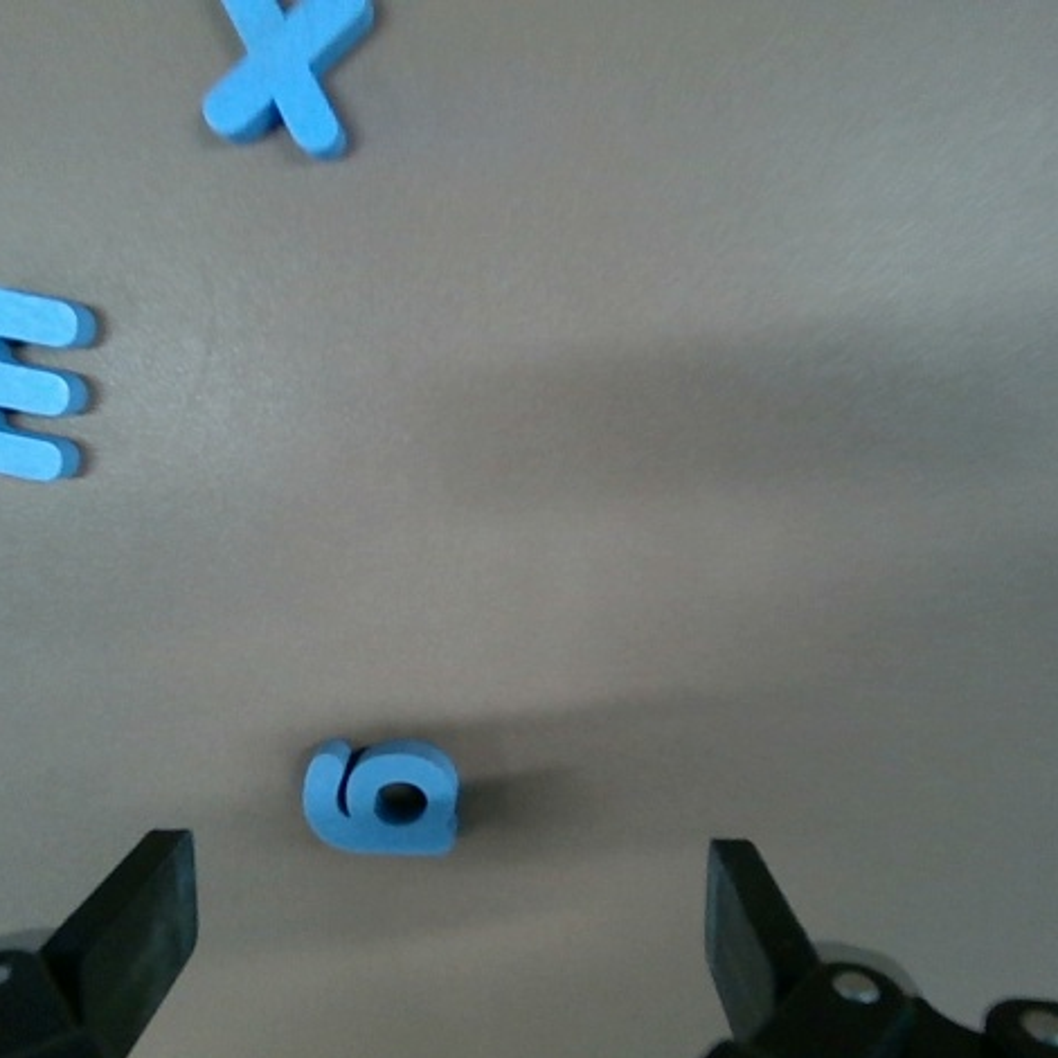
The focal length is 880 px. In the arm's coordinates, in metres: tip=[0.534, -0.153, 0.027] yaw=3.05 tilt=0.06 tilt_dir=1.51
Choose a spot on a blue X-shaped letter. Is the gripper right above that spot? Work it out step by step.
Blue X-shaped letter: at (298, 43)
Where the gripper would land: (459, 815)
Error right in the picture ≈ -0.025 m
Error up in the picture ≈ 0.157 m
Picture right, in the arm's axes = (cos(yaw), sin(yaw)) = (cos(3.05), sin(3.05)) = (-0.996, 0.091)
Picture up, in the arm's axes = (-sin(yaw), cos(yaw)) = (-0.091, -0.996)
Move = error right × picture right + error up × picture up = -0.025 × (-0.996, 0.091) + 0.157 × (-0.091, -0.996) = (0.011, -0.159) m
New position = tip + move = (0.534, -0.153) + (0.011, -0.159) = (0.545, -0.312) m
Distance to move = √(0.011² + (-0.159)²) = 0.159 m
Lined up (within 0.02 m)? 0.159 ≥ 0.02, so no
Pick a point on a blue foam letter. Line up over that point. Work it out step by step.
Blue foam letter: at (352, 816)
Where the gripper would land: (459, 815)
Error right in the picture ≈ -0.023 m
Error up in the picture ≈ 0.001 m
Picture right, in the arm's axes = (cos(yaw), sin(yaw)) = (cos(3.05), sin(3.05)) = (-0.996, 0.091)
Picture up, in the arm's axes = (-sin(yaw), cos(yaw)) = (-0.091, -0.996)
Move = error right × picture right + error up × picture up = -0.023 × (-0.996, 0.091) + 0.001 × (-0.091, -0.996) = (0.023, -0.003) m
New position = tip + move = (0.534, -0.153) + (0.023, -0.003) = (0.557, -0.156) m
Distance to move = √(0.023² + (-0.003)²) = 0.023 m
Already lined up (within 0.02 m)? 0.023 ≥ 0.02, so no
